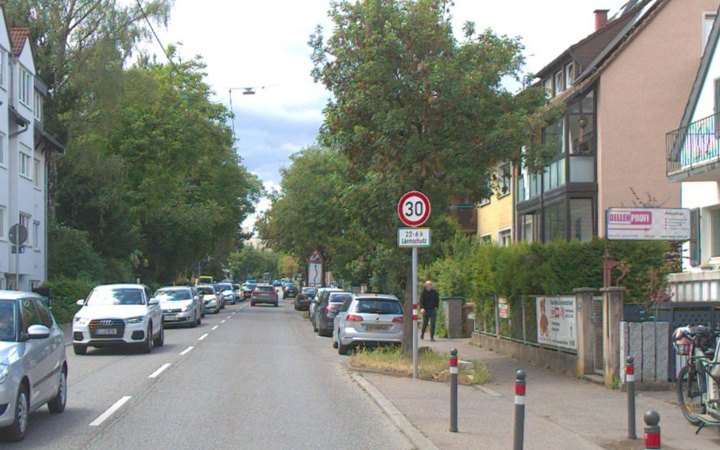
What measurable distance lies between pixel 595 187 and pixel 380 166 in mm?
11826

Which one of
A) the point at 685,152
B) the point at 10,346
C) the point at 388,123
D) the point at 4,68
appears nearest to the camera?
the point at 10,346

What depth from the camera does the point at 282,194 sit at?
54.0 meters

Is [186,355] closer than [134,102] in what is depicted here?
Yes

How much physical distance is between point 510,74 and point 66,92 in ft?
120

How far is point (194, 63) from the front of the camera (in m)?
63.1

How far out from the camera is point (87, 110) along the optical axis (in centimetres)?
5187

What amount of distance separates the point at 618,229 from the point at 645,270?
151 inches

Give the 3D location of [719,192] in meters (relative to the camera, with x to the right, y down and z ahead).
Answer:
(8.38, -0.70, 25.47)

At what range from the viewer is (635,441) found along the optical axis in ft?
37.3

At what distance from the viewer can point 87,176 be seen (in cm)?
5556

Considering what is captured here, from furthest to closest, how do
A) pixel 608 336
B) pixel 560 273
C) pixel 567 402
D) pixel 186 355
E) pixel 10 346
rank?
pixel 186 355
pixel 560 273
pixel 608 336
pixel 567 402
pixel 10 346

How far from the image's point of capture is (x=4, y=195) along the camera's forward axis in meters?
38.5

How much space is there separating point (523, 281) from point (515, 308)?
90.9 inches

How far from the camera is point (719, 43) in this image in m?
25.5

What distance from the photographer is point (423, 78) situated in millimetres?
19425

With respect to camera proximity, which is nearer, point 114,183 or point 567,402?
point 567,402

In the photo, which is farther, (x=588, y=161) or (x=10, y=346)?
(x=588, y=161)

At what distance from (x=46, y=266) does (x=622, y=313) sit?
1408 inches

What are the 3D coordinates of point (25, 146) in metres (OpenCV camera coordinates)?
(-13.60, -3.07, 42.28)

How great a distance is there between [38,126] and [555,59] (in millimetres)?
21516

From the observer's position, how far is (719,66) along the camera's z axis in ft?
83.8

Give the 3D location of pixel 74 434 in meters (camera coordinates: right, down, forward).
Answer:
(-3.00, 2.10, 10.84)
